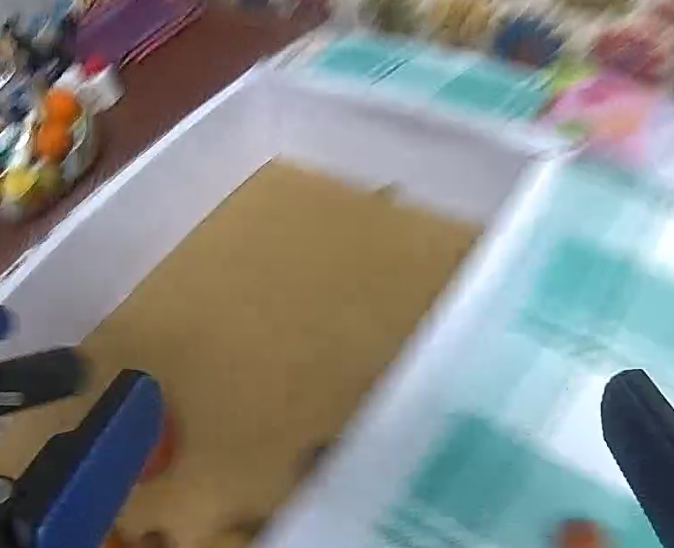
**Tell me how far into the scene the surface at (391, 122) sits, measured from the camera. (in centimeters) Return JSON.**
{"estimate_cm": 42.3}

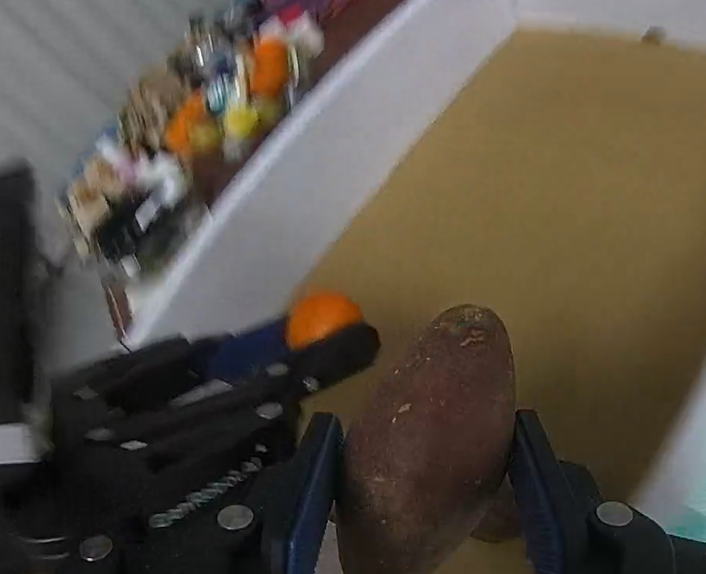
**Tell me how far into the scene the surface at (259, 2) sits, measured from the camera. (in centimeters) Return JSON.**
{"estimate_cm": 112.2}

